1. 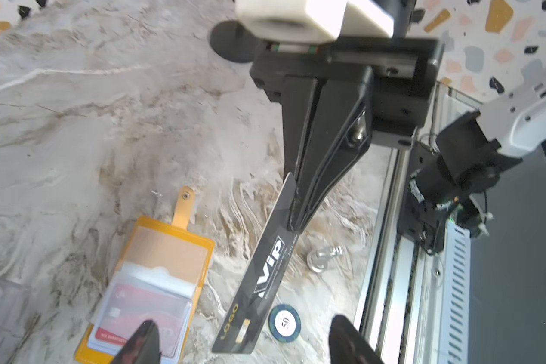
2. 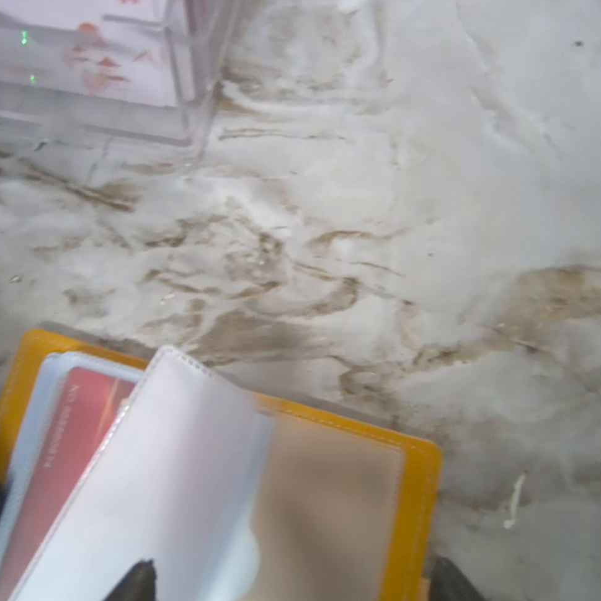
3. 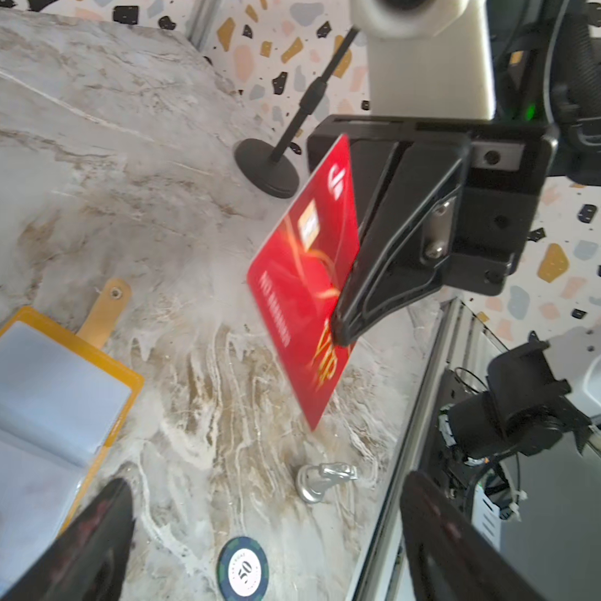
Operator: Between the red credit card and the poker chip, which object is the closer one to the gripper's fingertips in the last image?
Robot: red credit card
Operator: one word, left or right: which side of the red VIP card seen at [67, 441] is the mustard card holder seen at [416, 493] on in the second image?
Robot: right
